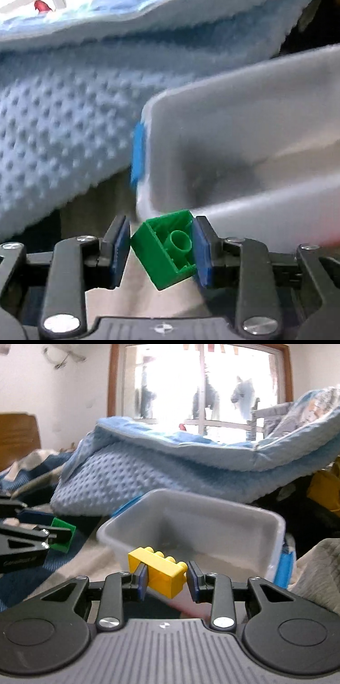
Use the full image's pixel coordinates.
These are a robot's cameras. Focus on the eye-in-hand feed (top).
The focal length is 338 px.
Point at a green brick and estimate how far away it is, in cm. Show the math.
Location: (167, 248)
Opposite edges: (155, 217), (183, 280)
Apparent size = √((183 - 155)² + (280 - 217)²) = 69 px
Actual size ≈ 3.0 cm
Depth = focal length · actual size / apparent size = 338 · 3.0 / 69 = 14.7 cm
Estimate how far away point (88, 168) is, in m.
0.387
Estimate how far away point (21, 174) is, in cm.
35.8
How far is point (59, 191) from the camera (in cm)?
37.6
